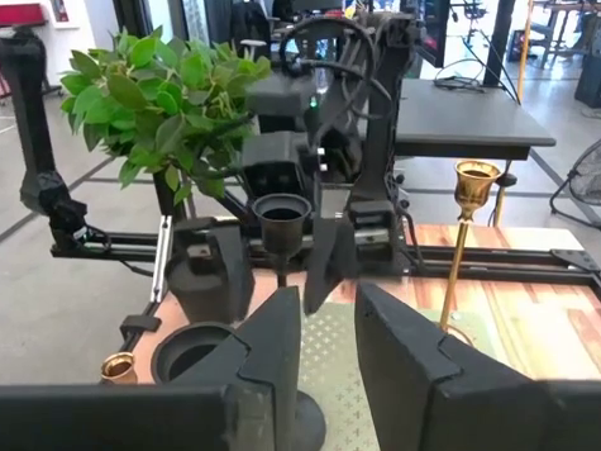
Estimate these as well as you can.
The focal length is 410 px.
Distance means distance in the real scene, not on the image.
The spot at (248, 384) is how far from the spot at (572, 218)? 2.99 meters
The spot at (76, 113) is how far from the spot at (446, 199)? 2.61 meters
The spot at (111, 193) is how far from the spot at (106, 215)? 0.33 meters
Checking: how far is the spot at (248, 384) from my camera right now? 0.06 meters
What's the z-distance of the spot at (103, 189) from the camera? 3.00 meters
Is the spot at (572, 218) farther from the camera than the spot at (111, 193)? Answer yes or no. No
